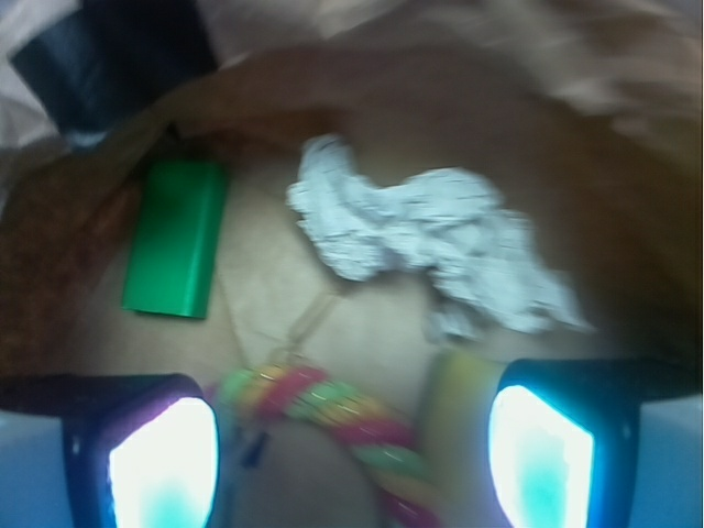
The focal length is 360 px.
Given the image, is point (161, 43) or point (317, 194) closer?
point (161, 43)

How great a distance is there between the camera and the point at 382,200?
125 mm

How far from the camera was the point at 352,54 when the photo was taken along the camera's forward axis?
0.334 ft

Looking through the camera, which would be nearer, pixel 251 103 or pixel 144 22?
pixel 144 22

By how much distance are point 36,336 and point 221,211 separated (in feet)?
0.31

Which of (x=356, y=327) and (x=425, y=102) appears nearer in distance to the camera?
(x=425, y=102)

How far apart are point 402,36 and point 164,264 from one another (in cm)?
11.9

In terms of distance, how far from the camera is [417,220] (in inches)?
4.89

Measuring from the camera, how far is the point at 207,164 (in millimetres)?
154

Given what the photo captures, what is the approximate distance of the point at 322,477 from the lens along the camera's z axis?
0.443 ft

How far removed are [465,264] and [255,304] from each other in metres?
0.09

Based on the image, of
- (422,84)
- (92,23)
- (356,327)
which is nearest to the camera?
(92,23)

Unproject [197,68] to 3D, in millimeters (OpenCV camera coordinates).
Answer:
(-34, -50, 87)

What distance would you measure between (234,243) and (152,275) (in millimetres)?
36

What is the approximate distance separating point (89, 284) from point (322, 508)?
13.3cm

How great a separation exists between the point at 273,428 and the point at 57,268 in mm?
111

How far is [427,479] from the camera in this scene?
0.377 feet

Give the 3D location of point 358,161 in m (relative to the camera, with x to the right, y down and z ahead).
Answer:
(0.009, -0.041, 0.137)

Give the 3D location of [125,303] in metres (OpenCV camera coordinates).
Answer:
(-0.086, 0.014, 0.146)

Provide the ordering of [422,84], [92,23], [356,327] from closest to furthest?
[92,23] → [422,84] → [356,327]

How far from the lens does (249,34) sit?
0.289ft

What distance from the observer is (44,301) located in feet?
0.47

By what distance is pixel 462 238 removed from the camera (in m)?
0.12
